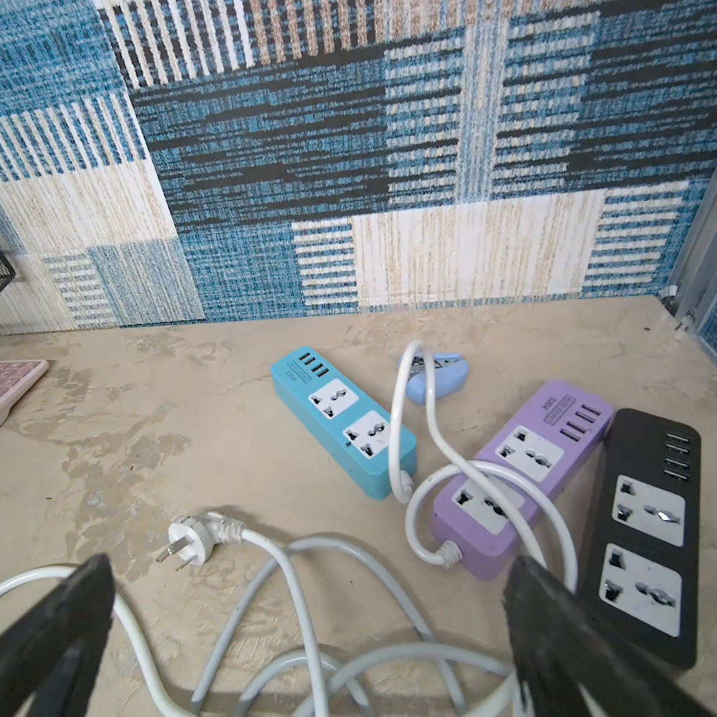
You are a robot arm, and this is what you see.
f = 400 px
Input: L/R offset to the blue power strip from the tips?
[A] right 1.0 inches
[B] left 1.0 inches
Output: A
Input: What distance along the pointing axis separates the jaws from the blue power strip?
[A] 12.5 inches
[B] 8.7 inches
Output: B
